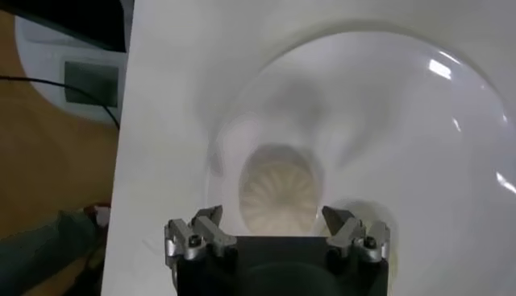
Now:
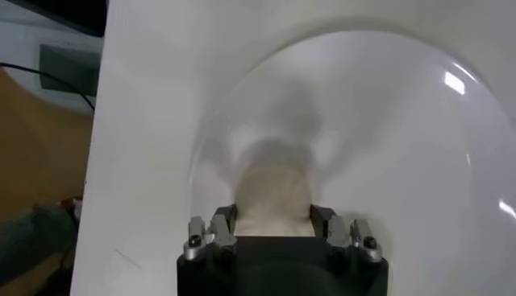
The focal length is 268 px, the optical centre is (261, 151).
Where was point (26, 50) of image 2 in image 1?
[52, 67]
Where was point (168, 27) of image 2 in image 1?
[183, 38]
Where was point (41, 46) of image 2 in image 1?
[66, 63]
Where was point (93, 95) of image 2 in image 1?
[115, 105]
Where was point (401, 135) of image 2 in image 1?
[404, 129]
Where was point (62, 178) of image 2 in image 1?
[84, 186]
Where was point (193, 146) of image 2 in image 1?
[208, 146]
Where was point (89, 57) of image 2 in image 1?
[109, 70]
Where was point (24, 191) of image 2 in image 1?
[50, 199]
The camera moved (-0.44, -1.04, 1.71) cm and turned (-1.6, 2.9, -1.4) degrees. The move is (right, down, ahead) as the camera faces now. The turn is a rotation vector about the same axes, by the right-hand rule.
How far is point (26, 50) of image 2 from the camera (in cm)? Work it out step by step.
Match in image 1: (52, 67)
Lens distortion: small
Without the rotation = (52, 67) rotated by (1.6, -2.9, 1.4) degrees = (29, 49)
Disparity in x = 29 − 26 = 3 px, too small to triangulate
Estimated depth ≈ 74.3 cm
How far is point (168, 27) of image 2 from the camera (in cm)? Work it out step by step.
Match in image 1: (183, 38)
Lens distortion: small
Without the rotation = (183, 38) rotated by (1.6, -2.9, 1.4) degrees = (170, 25)
Disparity in x = 170 − 168 = 2 px, too small to triangulate
Estimated depth ≈ 25.1 cm
